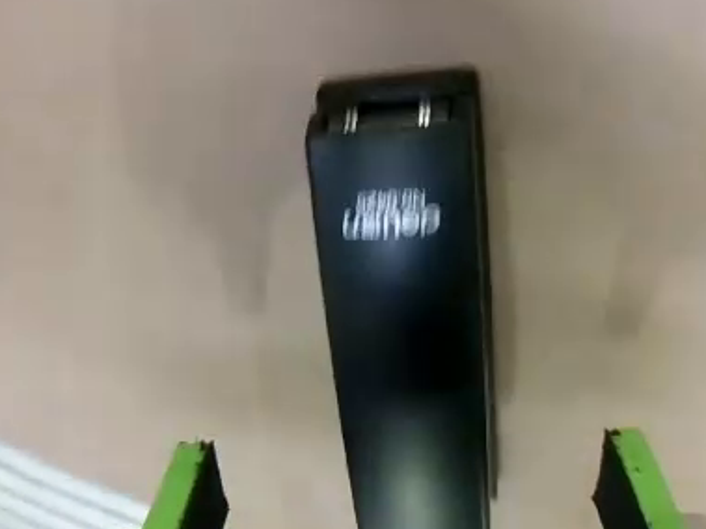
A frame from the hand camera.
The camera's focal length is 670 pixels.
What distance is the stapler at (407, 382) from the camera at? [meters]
It's roughly 0.120 m from the lens.
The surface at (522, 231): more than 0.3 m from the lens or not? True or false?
false
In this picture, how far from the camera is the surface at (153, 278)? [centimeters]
Close to 16.7 cm.
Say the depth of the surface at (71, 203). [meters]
It's roughly 0.159 m from the lens.
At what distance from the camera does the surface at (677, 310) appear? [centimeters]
About 15.2 cm.
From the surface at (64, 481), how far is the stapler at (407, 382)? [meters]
Roughly 0.403 m.
